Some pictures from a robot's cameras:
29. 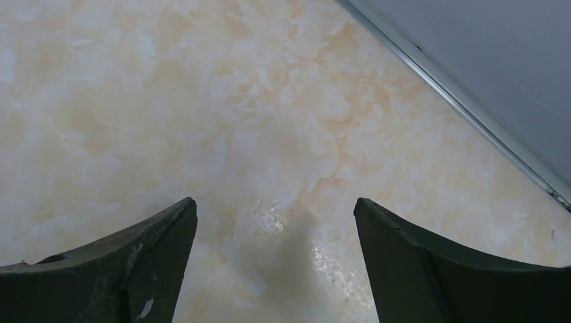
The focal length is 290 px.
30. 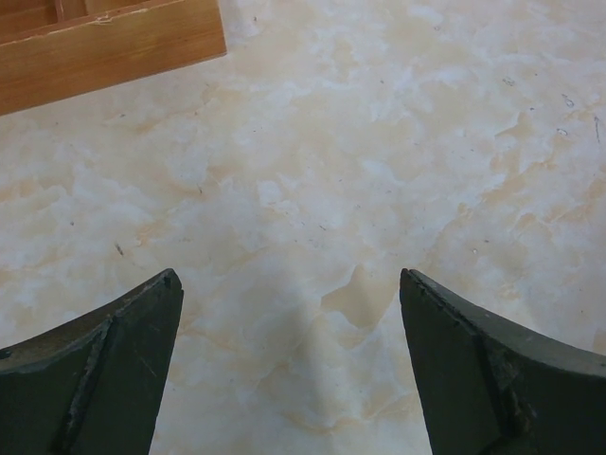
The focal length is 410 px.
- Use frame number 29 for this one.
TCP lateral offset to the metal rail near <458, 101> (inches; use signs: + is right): 6
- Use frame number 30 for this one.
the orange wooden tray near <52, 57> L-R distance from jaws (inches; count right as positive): -6
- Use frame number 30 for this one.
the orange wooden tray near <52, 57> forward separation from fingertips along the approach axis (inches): 6
